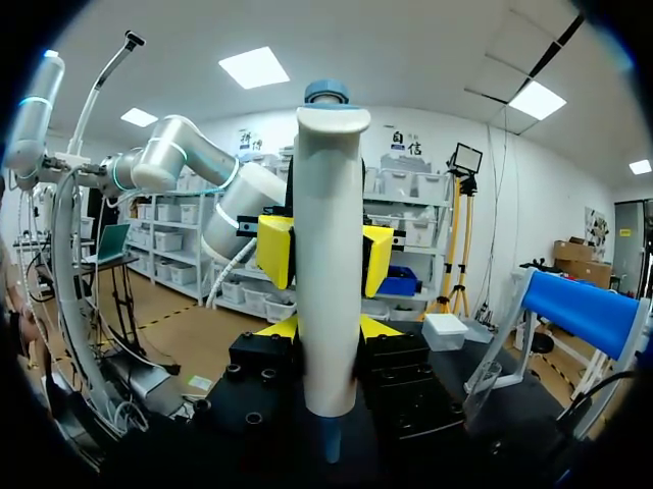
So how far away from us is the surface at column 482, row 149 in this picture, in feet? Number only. 6.7
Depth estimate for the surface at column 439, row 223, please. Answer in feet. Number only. 6.6
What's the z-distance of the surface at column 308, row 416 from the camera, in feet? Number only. 0.9
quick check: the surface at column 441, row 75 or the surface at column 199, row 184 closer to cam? surface at column 441, row 75
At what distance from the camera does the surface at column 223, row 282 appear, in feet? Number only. 7.2
